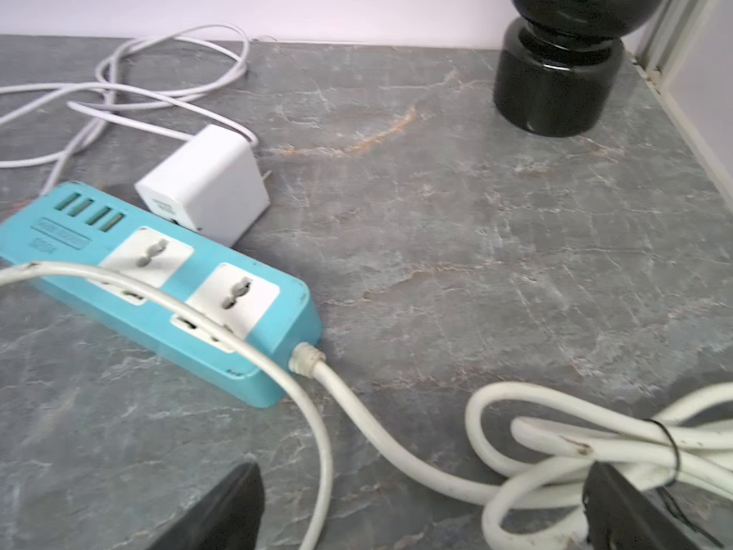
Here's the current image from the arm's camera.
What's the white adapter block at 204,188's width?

Around 5.2 cm

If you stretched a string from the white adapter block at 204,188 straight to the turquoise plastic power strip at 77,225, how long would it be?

Around 6.5 cm

